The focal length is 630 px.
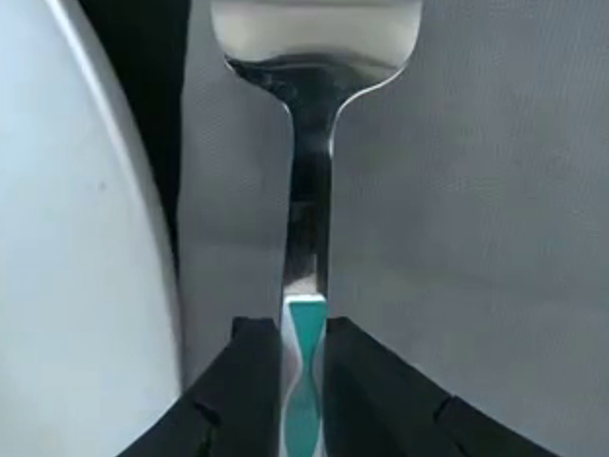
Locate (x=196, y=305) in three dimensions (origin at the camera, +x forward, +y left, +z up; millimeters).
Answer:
(133, 23, -16)

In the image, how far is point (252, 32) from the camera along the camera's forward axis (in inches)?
3.68

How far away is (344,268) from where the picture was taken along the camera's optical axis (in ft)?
0.396

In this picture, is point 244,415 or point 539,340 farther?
point 539,340

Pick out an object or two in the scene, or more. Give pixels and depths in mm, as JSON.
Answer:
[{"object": "grey napkin", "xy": [590, 188], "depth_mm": 104}, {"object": "fork", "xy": [313, 12], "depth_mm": 93}]

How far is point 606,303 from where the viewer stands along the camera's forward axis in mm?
109

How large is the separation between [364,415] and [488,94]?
0.179 ft

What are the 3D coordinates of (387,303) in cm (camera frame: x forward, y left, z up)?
(12.1, -1.5, -1.4)

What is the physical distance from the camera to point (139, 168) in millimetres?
123

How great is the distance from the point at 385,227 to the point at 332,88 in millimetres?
30

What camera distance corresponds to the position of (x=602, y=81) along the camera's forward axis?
98mm

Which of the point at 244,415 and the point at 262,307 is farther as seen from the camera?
the point at 262,307

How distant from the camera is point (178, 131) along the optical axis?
4.73 inches

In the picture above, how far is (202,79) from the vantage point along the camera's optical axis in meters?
0.115

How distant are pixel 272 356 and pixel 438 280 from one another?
40mm

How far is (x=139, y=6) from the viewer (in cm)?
11.4

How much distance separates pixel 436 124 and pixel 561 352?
0.150ft
